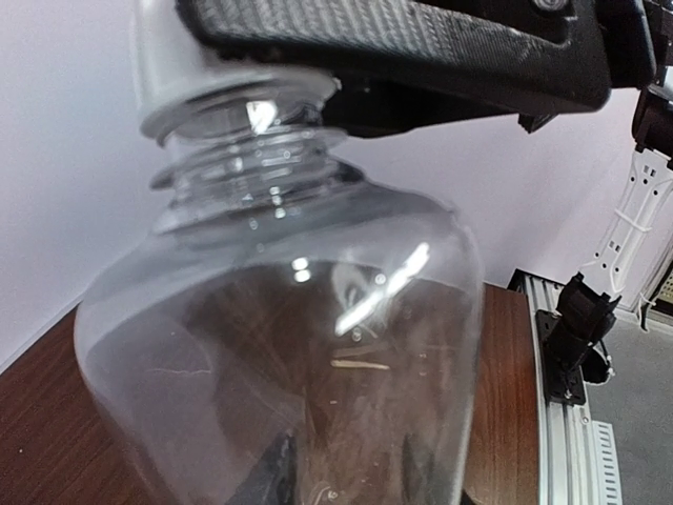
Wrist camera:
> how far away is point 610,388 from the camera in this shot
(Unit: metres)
Roughly 0.429 m.
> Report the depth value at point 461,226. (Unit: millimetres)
Looks like 659 mm.
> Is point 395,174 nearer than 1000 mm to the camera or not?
yes
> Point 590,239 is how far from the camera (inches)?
It's roughly 23.3 in from the lens.
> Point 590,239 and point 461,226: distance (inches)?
Estimated: 10.8 in.
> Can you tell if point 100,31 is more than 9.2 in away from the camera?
yes
